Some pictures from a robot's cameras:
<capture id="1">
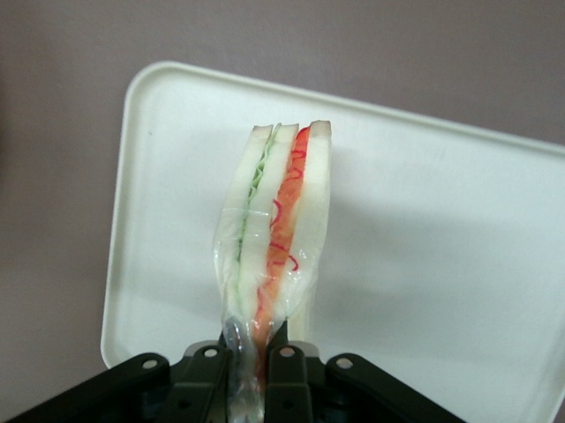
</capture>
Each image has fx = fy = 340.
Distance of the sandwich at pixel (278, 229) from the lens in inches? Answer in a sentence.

The camera is 6.1 in from the sandwich at pixel (278, 229).

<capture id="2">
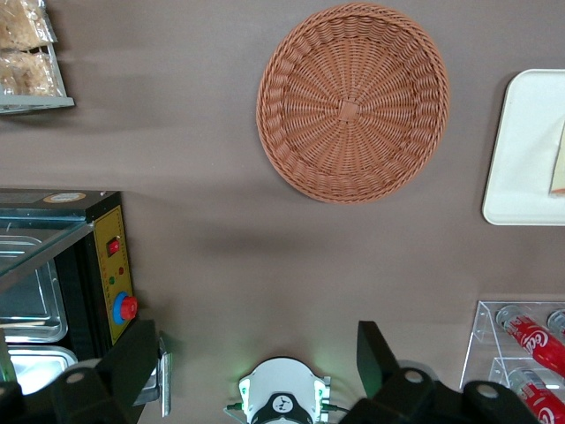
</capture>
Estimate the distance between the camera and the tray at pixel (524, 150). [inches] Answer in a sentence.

It's roughly 23.3 in from the lens.

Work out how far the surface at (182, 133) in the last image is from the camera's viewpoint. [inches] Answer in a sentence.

It's about 23.1 in away.

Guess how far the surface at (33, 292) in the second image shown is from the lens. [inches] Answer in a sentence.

I'd estimate 22.5 in.

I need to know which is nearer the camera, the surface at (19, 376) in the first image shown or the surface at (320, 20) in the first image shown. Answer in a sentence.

The nearer one is the surface at (320, 20) in the first image shown.

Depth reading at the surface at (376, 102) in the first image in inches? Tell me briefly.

About 9.5 in.

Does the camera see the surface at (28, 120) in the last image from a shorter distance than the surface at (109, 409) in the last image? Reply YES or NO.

NO.

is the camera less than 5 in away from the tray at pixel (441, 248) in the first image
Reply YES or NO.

NO.

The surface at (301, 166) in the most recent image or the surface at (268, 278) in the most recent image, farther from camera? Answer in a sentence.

The farther one is the surface at (268, 278) in the most recent image.

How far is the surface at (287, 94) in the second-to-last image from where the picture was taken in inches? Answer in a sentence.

The surface at (287, 94) in the second-to-last image sits about 9.6 in away.

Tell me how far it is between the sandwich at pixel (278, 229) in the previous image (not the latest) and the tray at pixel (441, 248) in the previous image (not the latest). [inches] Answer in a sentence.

It comes to 6.4 in.

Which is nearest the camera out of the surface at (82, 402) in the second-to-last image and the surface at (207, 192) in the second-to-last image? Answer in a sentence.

The surface at (82, 402) in the second-to-last image is nearer.

